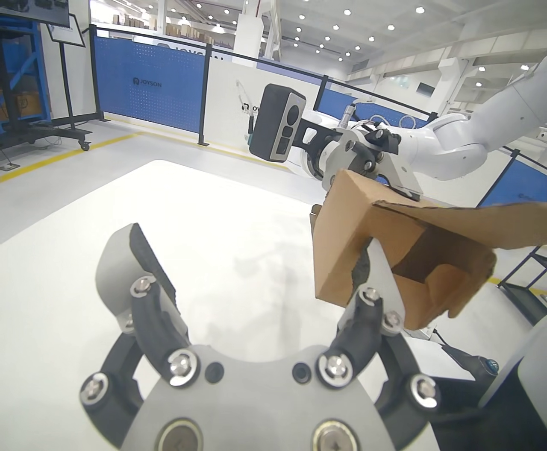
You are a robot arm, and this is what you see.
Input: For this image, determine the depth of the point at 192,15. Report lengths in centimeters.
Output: 385.8
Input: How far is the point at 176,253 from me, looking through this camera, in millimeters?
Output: 333
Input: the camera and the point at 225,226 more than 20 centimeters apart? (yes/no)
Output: Yes
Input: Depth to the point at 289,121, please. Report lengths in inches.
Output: 7.8
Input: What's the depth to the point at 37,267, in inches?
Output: 9.6
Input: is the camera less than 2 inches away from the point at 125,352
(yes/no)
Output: No
